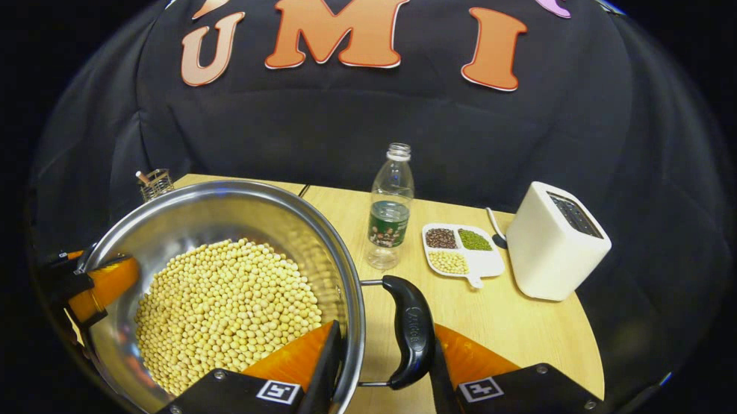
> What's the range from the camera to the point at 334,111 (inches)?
Relative to the camera, the point at 334,111 sits at a depth of 23 inches.
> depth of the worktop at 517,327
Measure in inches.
The depth of the worktop at 517,327 is 11 inches.
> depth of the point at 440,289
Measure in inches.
From where the picture was taken, the point at 440,289 is about 14 inches away.
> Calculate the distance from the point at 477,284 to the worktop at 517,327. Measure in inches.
Measured point to point, the point at 477,284 and the worktop at 517,327 are 4 inches apart.
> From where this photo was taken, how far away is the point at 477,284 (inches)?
The point at 477,284 has a depth from the camera of 13 inches.
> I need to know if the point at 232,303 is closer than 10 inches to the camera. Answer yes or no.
Yes.
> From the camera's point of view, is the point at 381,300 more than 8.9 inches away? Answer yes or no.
Yes.
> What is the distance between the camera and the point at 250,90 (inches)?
In this image, the depth of the point at 250,90 is roughly 21 inches.
